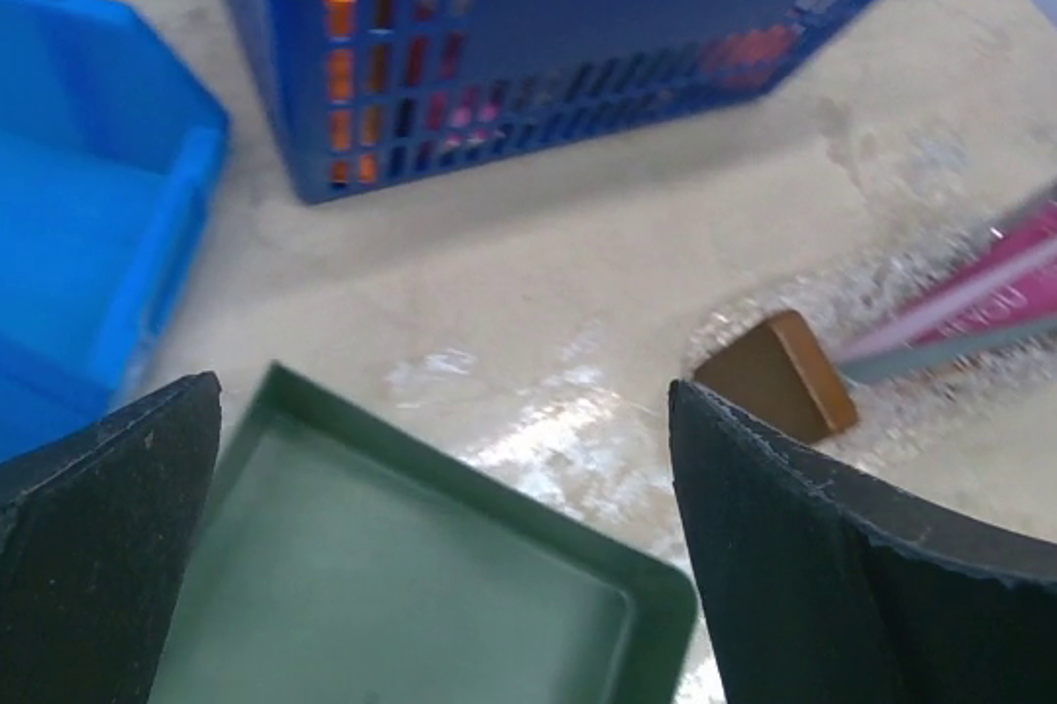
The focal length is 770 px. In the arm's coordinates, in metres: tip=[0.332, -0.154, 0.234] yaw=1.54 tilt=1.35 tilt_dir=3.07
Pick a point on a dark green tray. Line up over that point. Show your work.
Dark green tray: at (412, 601)
Spot straight below the gripper: (365, 561)
Gap right in the image ≈ 0.021 m
Gap up in the image ≈ -0.015 m
Image right, in the arm's axes = (cos(yaw), sin(yaw)) = (cos(1.54), sin(1.54)) = (0.031, 1.000)
Image up, in the arm's axes = (-sin(yaw), cos(yaw)) = (-1.000, 0.031)
Move = gap right * image right + gap up * image up = 0.021 * (0.031, 1.000) + (-0.015) * (-1.000, 0.031) = (0.016, 0.021) m
Goal = tip + move = (0.332, -0.154) + (0.016, 0.021) = (0.348, -0.133) m
Distance to move = sqrt(0.016^2 + 0.021^2) = 0.026 m
Lined up to begin with (within 0.02 m)? 0.026 >= 0.02, so no
